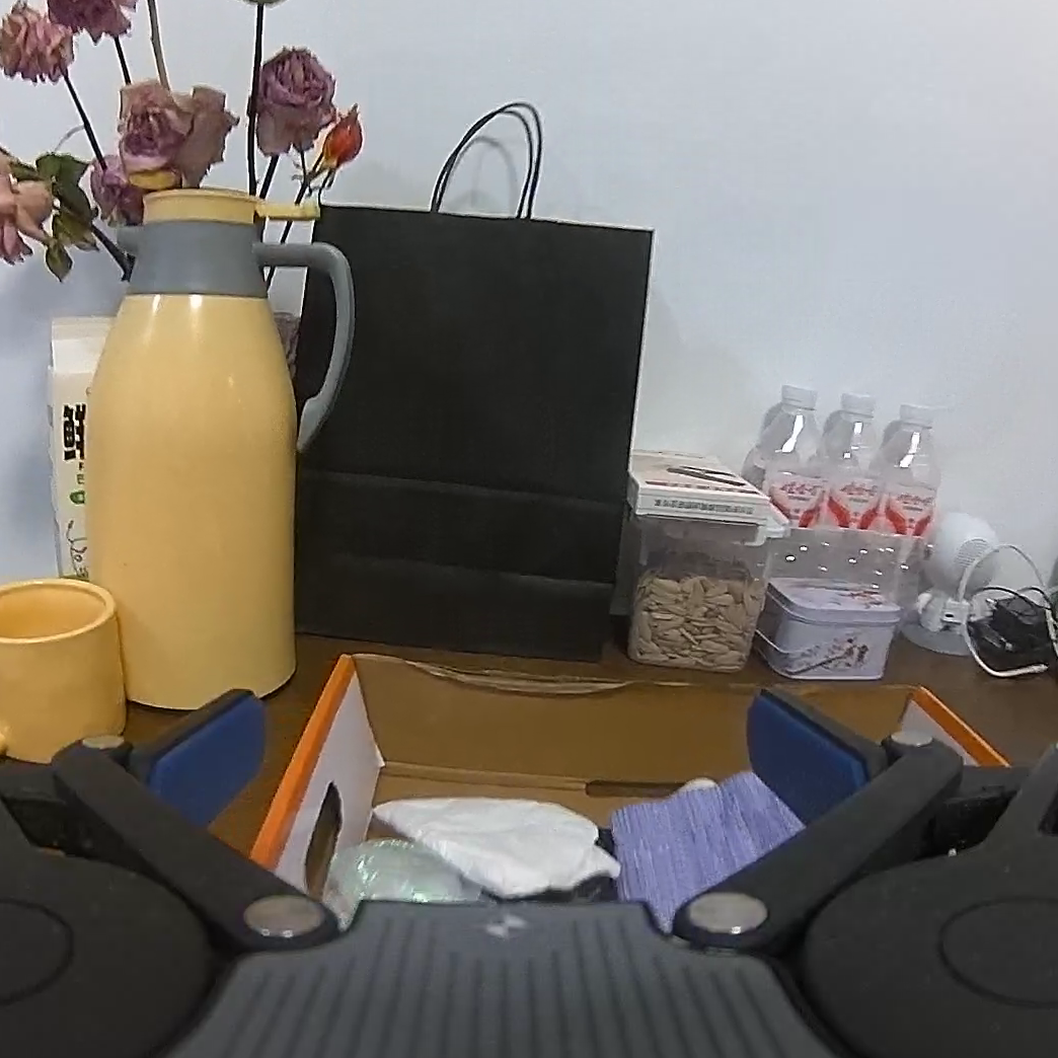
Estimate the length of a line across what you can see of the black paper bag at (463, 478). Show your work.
Physical size ~ 32.3 cm
Endpoints: (451, 647), (484, 217)
Size in pixels = sqrt((484 - 451)**2 + (647 - 217)**2) = 431 px
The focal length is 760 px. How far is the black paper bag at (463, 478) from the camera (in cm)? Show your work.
Depth = focal length * physical size / size in pixels = 760 * 32.3 / 431 = 57.0 cm
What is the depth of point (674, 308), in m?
0.634
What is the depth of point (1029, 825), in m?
0.066
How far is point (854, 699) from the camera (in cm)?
39.0
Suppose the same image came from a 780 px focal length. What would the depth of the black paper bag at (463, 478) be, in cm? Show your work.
Depth = focal length * physical size / size in pixels = 780 * 32.3 / 431 = 58.5 cm
